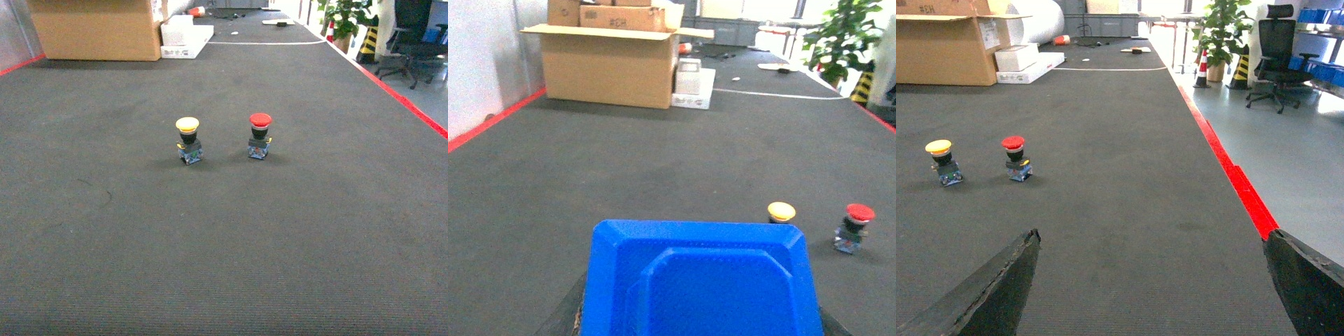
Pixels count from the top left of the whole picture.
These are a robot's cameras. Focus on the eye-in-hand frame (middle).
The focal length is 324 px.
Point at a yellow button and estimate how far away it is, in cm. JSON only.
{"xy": [783, 211], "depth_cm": 49.3}
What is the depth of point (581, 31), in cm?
97.7
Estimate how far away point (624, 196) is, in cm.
65.9
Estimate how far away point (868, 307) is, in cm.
44.1
